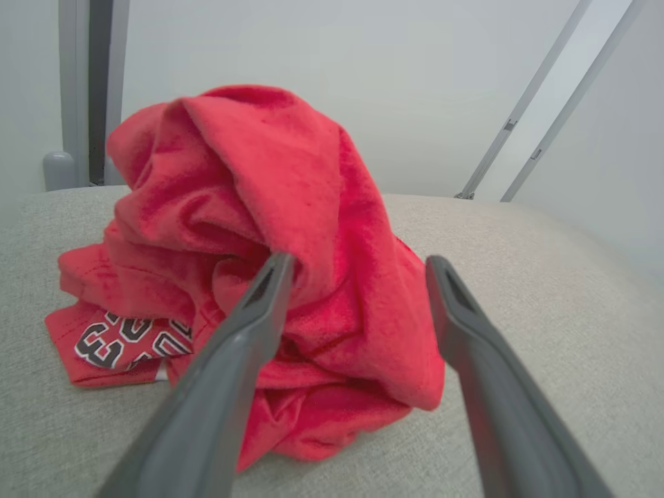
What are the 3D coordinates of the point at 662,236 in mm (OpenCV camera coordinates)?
(753, -29, 685)

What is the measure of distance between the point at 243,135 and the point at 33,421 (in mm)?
168

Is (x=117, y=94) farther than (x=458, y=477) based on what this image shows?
Yes

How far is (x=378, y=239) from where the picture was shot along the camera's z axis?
0.444 ft

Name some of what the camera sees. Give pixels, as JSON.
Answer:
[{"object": "clothing", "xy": [253, 207]}]

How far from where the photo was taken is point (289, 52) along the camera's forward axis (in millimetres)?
591

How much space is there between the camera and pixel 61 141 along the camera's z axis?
515 millimetres

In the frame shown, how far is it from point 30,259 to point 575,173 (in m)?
1.12

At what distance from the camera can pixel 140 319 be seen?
17.9cm

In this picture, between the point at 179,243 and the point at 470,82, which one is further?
the point at 470,82

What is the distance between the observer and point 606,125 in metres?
0.82

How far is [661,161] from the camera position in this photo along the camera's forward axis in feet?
2.32

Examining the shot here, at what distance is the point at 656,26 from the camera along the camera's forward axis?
705 mm

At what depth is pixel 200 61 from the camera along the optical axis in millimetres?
537

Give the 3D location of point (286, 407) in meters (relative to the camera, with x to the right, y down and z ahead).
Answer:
(-0.020, 0.070, 0.151)

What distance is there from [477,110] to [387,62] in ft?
1.31

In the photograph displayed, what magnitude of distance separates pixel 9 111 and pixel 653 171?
4.019 ft

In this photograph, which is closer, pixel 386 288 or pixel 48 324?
pixel 386 288
